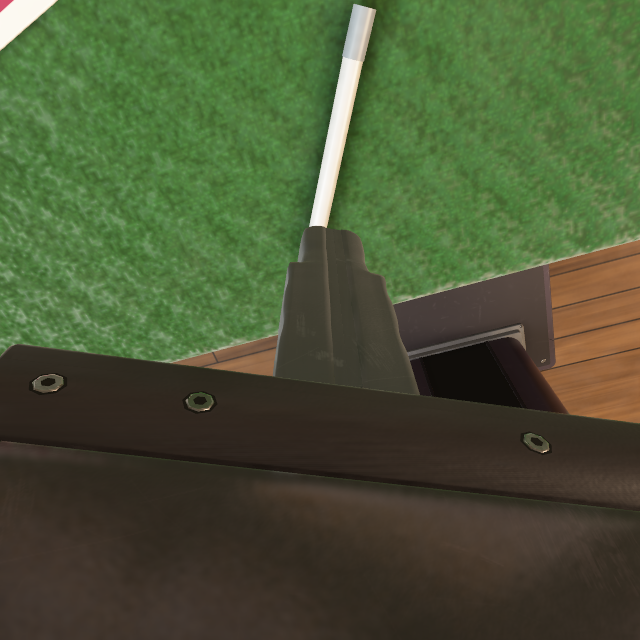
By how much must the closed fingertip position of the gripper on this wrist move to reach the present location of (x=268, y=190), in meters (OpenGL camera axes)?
(-0.036, 0.060, -0.130)

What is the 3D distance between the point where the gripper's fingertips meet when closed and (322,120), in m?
0.15

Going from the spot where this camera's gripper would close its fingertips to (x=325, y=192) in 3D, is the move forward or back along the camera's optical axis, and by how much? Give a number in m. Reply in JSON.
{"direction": "forward", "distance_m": 0.119}

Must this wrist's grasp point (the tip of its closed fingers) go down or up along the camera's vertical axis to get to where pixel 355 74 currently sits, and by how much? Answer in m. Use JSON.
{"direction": "up", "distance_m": 0.114}

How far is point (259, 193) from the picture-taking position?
31.5 cm

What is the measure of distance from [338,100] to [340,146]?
25 millimetres

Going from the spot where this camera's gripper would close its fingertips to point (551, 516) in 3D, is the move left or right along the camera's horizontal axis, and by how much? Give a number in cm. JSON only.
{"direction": "right", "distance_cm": 2.6}

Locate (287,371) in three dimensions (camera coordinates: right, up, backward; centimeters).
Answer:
(-0.6, -1.0, -9.6)

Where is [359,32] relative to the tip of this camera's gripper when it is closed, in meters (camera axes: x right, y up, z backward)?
(0.018, 0.131, -0.075)

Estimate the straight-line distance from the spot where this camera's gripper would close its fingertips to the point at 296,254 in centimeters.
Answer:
15.5

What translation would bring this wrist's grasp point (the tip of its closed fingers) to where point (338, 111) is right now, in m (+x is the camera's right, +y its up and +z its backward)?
(0.008, 0.097, -0.097)

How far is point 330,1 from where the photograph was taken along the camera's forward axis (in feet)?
0.87

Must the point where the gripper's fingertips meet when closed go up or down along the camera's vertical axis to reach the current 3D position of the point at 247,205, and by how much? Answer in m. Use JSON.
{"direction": "up", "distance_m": 0.052}

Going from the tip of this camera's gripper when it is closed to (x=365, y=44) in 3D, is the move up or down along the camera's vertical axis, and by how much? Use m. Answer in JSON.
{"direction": "up", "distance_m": 0.127}

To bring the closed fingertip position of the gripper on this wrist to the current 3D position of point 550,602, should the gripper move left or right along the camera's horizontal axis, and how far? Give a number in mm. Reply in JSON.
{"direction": "right", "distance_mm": 21}

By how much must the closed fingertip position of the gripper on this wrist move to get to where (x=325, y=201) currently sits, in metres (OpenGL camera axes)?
(0.001, 0.051, -0.122)

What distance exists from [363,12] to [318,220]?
0.12 metres

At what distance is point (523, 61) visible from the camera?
0.915 feet

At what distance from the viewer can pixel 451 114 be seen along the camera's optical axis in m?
0.29
